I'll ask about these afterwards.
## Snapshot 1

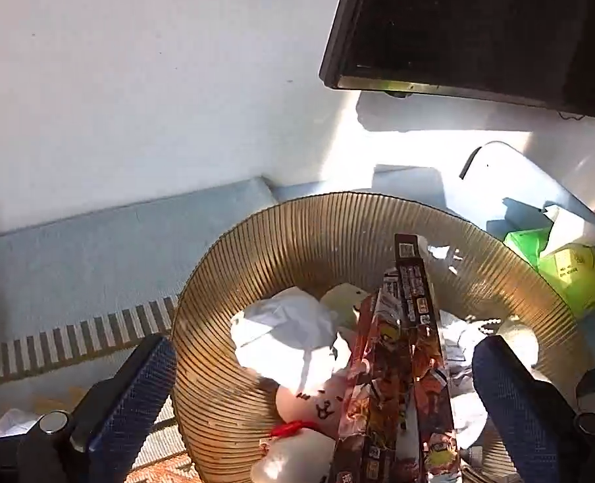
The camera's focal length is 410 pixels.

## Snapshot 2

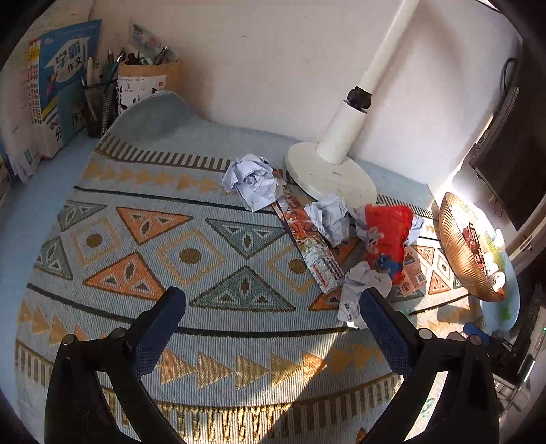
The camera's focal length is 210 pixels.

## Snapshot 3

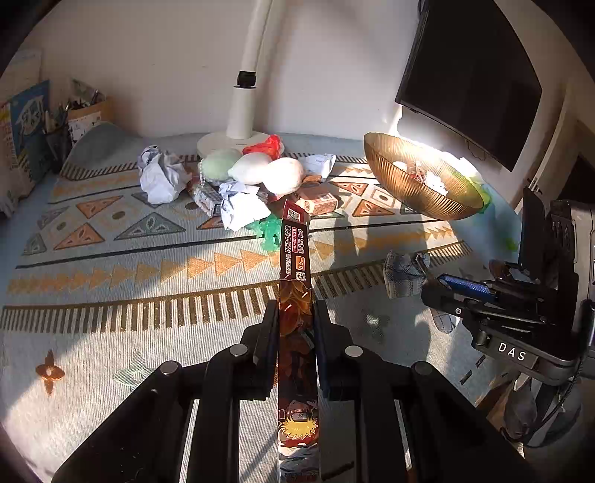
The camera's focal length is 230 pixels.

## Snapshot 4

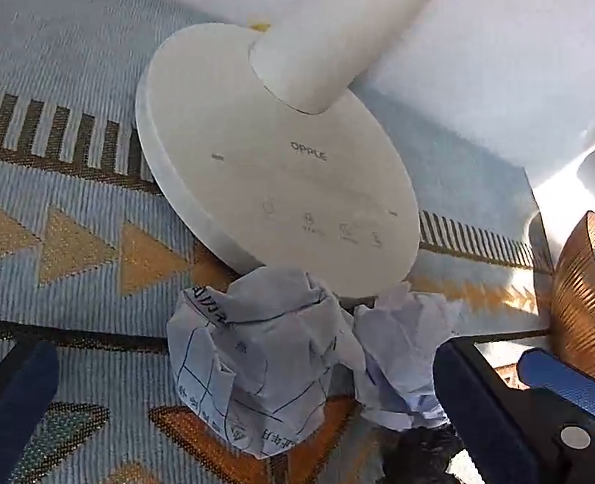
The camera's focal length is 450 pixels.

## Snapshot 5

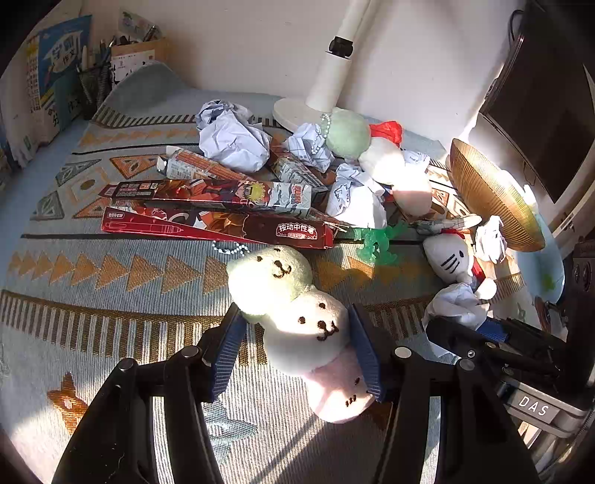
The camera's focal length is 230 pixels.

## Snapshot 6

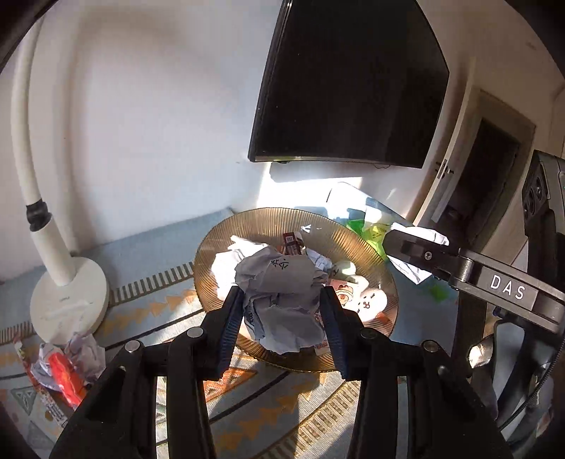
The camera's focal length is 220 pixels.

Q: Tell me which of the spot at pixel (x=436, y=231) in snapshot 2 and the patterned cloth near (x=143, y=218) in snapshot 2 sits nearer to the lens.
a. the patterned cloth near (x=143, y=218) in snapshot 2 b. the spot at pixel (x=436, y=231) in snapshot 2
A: a. the patterned cloth near (x=143, y=218) in snapshot 2
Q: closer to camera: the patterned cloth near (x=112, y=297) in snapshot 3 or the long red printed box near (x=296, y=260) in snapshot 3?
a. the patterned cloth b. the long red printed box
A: b. the long red printed box
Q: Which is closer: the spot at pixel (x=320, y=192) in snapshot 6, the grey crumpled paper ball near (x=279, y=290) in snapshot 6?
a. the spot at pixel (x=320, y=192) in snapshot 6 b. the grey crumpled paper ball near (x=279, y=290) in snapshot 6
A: b. the grey crumpled paper ball near (x=279, y=290) in snapshot 6
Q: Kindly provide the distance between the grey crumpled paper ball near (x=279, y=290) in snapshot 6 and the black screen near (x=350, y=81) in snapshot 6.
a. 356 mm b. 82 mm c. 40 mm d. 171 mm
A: a. 356 mm
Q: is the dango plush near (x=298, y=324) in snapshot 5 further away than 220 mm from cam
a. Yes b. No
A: b. No
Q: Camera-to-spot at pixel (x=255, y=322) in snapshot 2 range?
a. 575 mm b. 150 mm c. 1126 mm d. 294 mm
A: b. 150 mm
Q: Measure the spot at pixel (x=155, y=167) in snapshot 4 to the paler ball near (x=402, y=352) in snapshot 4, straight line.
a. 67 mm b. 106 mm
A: b. 106 mm
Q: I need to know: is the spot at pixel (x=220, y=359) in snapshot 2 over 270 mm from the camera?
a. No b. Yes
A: a. No
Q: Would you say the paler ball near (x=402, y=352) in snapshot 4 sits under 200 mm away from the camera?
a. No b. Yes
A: b. Yes
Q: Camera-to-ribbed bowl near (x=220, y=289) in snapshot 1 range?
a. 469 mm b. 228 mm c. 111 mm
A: b. 228 mm
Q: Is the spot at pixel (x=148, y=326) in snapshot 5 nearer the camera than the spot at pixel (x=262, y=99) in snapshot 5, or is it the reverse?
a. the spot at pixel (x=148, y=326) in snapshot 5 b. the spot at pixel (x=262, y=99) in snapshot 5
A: a. the spot at pixel (x=148, y=326) in snapshot 5
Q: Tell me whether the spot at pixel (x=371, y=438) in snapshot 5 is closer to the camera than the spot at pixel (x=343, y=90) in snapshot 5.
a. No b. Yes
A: b. Yes
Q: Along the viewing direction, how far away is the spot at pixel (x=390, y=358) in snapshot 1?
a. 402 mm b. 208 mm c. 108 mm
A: b. 208 mm
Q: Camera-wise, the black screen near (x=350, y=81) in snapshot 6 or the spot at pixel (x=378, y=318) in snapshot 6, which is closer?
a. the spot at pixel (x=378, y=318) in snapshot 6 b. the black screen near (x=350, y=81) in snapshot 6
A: a. the spot at pixel (x=378, y=318) in snapshot 6
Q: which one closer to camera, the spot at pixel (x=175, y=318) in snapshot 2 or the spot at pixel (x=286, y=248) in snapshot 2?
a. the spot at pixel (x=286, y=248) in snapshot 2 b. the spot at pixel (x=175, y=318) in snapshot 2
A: b. the spot at pixel (x=175, y=318) in snapshot 2
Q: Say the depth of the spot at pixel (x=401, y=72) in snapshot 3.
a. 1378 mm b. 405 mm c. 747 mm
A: b. 405 mm
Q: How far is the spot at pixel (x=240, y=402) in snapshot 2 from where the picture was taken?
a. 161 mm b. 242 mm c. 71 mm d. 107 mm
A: d. 107 mm
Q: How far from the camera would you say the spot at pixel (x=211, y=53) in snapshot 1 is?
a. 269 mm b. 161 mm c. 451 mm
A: a. 269 mm
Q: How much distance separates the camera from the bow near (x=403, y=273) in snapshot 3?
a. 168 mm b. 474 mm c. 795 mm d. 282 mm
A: a. 168 mm
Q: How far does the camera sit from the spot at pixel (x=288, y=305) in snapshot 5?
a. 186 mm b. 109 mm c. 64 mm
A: b. 109 mm
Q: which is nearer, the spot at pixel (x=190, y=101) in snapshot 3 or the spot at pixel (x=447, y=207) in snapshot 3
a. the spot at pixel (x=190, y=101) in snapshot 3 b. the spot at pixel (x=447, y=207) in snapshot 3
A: b. the spot at pixel (x=447, y=207) in snapshot 3
